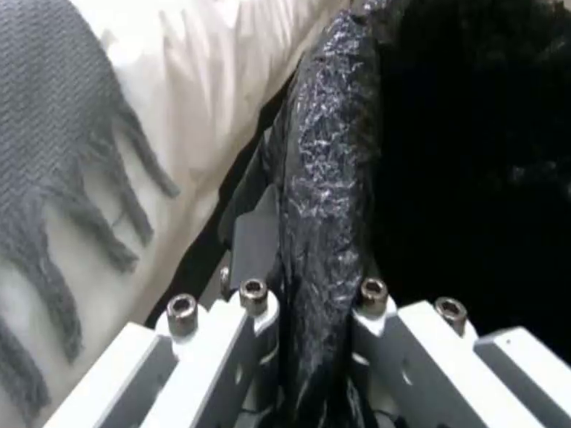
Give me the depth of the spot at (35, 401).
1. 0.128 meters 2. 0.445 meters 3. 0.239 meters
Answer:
3.
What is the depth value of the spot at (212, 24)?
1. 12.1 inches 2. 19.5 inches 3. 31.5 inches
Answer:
2.
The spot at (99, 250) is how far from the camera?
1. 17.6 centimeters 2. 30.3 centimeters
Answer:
2.
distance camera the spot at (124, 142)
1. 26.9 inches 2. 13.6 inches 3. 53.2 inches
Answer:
2.
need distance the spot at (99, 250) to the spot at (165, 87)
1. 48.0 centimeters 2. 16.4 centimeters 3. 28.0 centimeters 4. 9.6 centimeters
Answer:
2.
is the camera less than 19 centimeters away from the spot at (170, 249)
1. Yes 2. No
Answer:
2.
